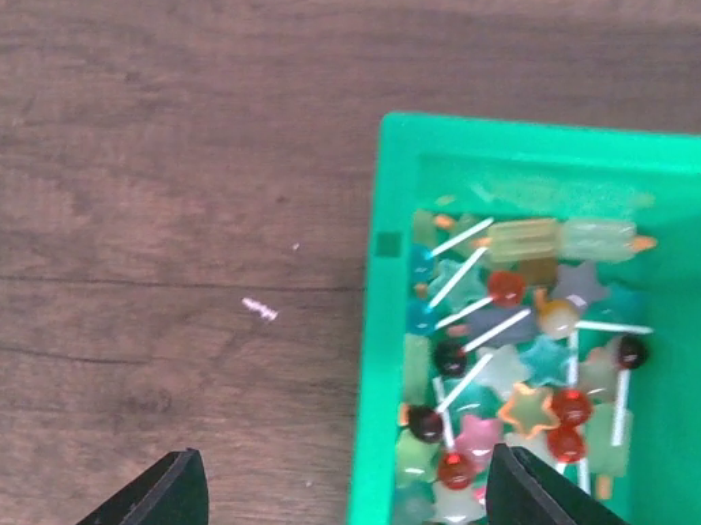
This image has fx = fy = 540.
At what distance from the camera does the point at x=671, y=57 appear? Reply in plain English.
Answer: The camera is separated from the point at x=671, y=57 by 0.224 metres.
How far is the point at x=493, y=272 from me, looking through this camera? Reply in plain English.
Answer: The point at x=493, y=272 has a depth from the camera of 0.212 metres.
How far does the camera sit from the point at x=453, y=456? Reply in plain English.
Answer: The distance between the lens and the point at x=453, y=456 is 0.202 metres.
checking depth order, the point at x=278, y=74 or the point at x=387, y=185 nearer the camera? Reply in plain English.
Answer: Depth-wise, of the point at x=278, y=74 and the point at x=387, y=185, the nearer is the point at x=387, y=185.
